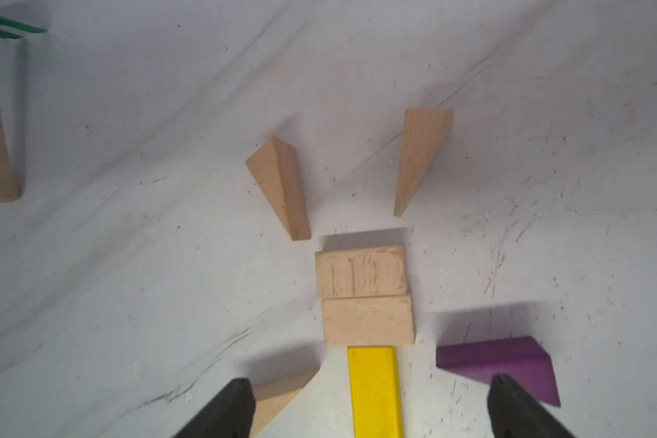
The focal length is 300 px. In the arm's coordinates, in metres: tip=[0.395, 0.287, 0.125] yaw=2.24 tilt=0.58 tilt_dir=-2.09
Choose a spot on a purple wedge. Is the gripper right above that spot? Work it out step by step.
Purple wedge: at (498, 363)
Spot straight below the gripper: (404, 323)
Offset right in the image ~ 0.053 m
Offset up in the image ~ -0.014 m
Image right, in the arm's axes = (cos(yaw), sin(yaw)) = (cos(2.24), sin(2.24)) = (-0.620, 0.784)
Image up, in the arm's axes = (-sin(yaw), cos(yaw)) = (-0.784, -0.620)
Move = offset right * image right + offset up * image up = 0.053 * (-0.620, 0.784) + (-0.014) * (-0.784, -0.620) = (-0.022, 0.050) m
Goal = tip + move = (0.395, 0.287) + (-0.022, 0.050) = (0.373, 0.337) m
Length of the move = sqrt((-0.022)**2 + 0.050**2) = 0.055 m
Lined up (within 0.02 m)? 0.055 >= 0.02, so no
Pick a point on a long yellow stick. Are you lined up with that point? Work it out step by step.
Long yellow stick: at (377, 422)
Spot straight below the gripper: (404, 323)
Offset right in the image ~ -0.017 m
Offset up in the image ~ -0.060 m
Image right, in the arm's axes = (cos(yaw), sin(yaw)) = (cos(2.24), sin(2.24)) = (-0.620, 0.784)
Image up, in the arm's axes = (-sin(yaw), cos(yaw)) = (-0.784, -0.620)
Move = offset right * image right + offset up * image up = -0.017 * (-0.620, 0.784) + (-0.060) * (-0.784, -0.620) = (0.058, 0.024) m
Goal = tip + move = (0.395, 0.287) + (0.058, 0.024) = (0.453, 0.311) m
Length of the move = sqrt(0.058**2 + 0.024**2) = 0.063 m
Lined up (within 0.02 m)? 0.063 >= 0.02, so no
